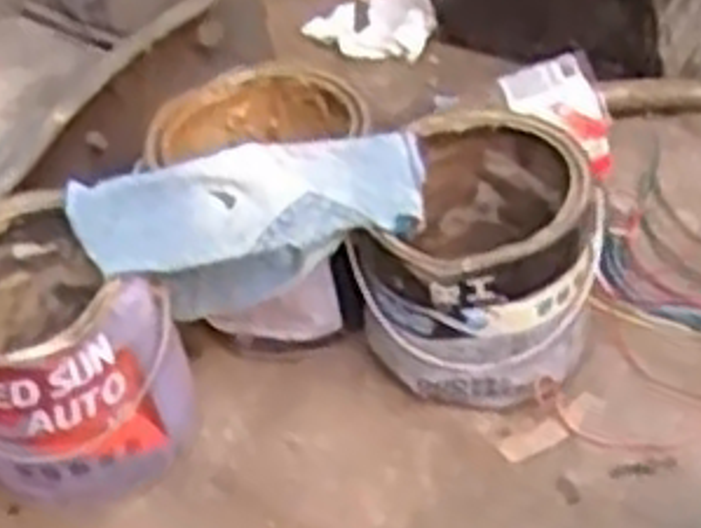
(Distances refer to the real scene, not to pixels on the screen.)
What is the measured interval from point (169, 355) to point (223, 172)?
0.154m

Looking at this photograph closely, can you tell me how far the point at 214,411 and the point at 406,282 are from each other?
18.8cm

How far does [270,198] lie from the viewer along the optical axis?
91.7cm

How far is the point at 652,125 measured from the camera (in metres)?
1.172

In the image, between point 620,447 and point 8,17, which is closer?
point 620,447

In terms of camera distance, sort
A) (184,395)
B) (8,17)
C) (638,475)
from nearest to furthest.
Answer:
(638,475) < (184,395) < (8,17)

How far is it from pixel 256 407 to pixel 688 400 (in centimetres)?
31.6

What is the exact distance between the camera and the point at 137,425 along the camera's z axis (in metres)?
0.934

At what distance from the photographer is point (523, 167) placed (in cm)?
99.7

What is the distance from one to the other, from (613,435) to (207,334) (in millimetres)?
318

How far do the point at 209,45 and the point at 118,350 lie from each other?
0.366 meters

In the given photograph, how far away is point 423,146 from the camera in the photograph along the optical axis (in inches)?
38.63

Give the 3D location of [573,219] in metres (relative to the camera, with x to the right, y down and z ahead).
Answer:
(0.146, -0.029, 0.898)

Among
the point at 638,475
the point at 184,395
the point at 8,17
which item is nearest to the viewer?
the point at 638,475

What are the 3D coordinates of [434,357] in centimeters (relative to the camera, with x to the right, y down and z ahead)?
(5.8, 6.4, 93.9)

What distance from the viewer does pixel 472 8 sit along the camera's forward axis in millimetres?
1304

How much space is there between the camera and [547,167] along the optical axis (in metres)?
0.987

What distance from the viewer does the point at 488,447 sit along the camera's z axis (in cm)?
96.3

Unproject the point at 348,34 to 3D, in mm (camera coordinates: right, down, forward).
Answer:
(-1, -222, 1353)

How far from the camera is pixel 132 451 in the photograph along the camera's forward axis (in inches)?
37.08

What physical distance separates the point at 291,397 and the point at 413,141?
0.696 ft

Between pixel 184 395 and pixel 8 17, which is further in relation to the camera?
pixel 8 17
